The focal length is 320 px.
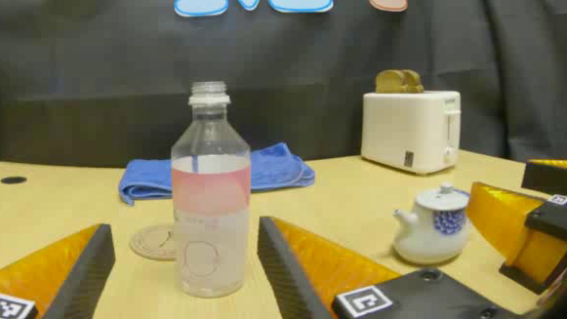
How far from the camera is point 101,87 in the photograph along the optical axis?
0.580 meters

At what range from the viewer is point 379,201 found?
19.17 inches

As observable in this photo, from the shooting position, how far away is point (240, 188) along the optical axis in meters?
0.234

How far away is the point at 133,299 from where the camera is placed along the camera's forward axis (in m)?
0.240

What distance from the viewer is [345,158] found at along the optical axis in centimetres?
79.0

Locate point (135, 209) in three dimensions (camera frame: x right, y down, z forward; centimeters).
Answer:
(-22.3, 9.8, 44.7)

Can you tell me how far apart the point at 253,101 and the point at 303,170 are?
0.693 feet

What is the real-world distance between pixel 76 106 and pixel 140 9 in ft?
0.984

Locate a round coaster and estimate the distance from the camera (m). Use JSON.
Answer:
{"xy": [151, 242], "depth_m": 0.344}

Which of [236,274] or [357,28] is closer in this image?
[236,274]

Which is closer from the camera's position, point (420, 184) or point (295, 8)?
point (420, 184)

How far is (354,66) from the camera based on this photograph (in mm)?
739

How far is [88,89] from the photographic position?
0.572 m

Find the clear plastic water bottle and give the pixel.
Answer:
(210, 192)

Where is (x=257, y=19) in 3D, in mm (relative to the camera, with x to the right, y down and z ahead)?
(-45, -351, 634)

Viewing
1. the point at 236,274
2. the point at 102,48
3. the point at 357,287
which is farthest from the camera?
the point at 102,48

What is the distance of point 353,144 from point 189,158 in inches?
24.84

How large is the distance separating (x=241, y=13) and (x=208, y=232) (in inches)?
22.94

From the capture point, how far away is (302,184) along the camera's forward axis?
58.4cm
